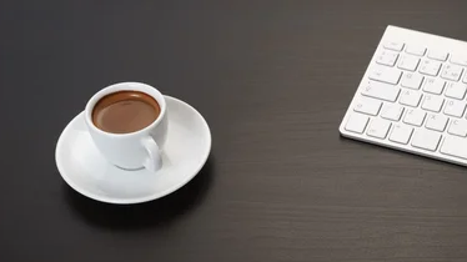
[INFO] the white coffee cup located at (x=132, y=141) z-depth: 106cm
[INFO] the brown coffee in cup located at (x=125, y=112) depth: 108cm
[INFO] camera depth of the white saucer located at (x=136, y=181): 108cm
[INFO] the brown coffee in cup located at (x=125, y=112) → the surface at (x=287, y=66) length: 16cm
[INFO] the surface at (x=353, y=256) distance to camera: 105cm
[INFO] sensor-to-surface at (x=277, y=238) distance: 106cm
[INFO] Euclidean distance the white coffee cup located at (x=132, y=141) to the white saucer located at (x=136, y=181): 4cm
[INFO] 3D distance between the surface at (x=277, y=238) and the surface at (x=0, y=170): 23cm
